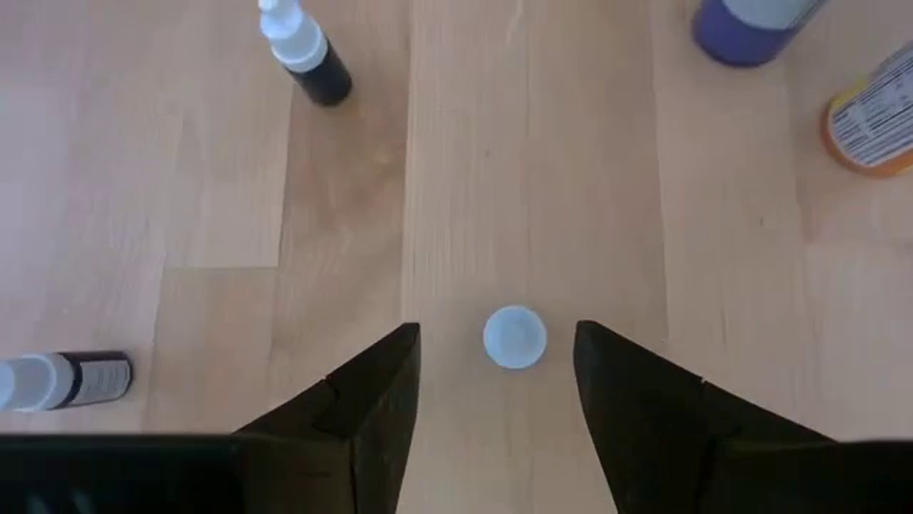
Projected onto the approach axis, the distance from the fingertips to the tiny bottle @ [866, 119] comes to 53 mm.
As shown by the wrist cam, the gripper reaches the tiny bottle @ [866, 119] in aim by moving up.
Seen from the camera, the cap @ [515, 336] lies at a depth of 125 mm.
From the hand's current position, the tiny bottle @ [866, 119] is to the right.
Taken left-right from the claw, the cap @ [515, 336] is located 5 mm to the right.
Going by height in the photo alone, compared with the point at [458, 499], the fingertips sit higher.
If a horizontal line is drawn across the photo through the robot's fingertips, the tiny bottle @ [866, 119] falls above it.
